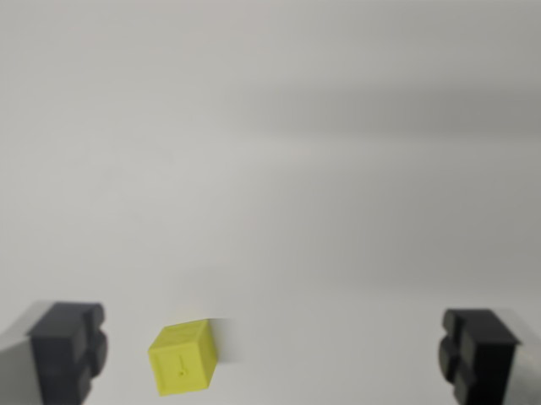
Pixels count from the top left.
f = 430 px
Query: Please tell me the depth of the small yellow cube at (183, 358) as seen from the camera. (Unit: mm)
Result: 450
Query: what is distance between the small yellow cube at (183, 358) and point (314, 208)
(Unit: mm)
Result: 210
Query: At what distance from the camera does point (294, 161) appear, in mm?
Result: 461
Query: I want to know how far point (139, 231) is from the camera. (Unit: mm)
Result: 478
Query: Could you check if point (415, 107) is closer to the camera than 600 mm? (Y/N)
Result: Y
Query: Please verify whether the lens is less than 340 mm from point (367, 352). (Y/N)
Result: N
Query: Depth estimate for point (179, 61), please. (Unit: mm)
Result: 445
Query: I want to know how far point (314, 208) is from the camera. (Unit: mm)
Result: 469
